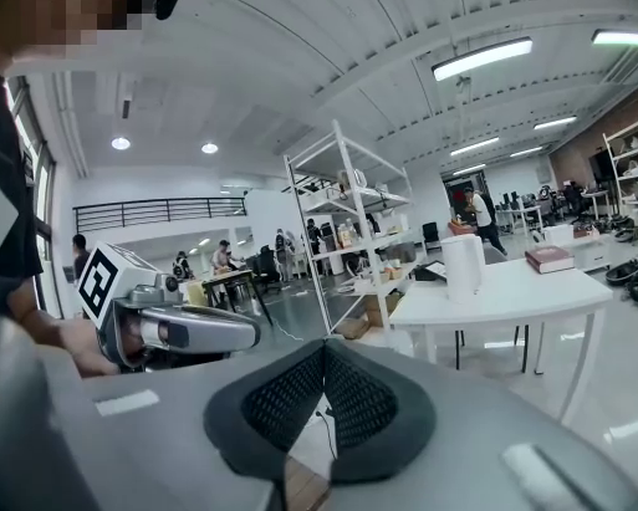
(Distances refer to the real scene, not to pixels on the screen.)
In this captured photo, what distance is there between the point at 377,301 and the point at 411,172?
501.5cm

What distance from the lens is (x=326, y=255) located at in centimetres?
158.6

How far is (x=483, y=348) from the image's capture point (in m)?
1.107

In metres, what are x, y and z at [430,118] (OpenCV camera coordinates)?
(2.012, -2.477, 2.619)

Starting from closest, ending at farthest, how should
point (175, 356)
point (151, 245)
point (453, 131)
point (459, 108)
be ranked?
point (175, 356) < point (459, 108) < point (453, 131) < point (151, 245)

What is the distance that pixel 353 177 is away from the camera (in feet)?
4.155

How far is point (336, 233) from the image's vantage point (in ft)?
5.174

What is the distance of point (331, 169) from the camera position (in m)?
1.868

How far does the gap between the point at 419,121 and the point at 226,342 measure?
410.6 cm

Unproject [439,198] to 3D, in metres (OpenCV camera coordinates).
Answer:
(3.582, -1.691, 4.862)

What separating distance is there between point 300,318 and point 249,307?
1667 mm

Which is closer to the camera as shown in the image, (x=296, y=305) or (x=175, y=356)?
(x=175, y=356)

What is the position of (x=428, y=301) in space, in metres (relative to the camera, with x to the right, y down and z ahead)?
(0.466, 0.201, 0.727)

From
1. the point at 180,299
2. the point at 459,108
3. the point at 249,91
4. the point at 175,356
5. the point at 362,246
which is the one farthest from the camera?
the point at 459,108

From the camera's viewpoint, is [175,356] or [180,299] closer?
[175,356]

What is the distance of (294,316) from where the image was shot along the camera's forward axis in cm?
253.7

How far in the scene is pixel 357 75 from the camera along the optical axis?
1.495m

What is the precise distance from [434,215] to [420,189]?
90.1 centimetres

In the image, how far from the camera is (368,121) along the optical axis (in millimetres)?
2625

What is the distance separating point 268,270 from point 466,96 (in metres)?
5.203

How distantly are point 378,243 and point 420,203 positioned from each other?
16.168 feet

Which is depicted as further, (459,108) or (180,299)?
(459,108)

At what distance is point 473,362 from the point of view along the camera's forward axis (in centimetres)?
103.6
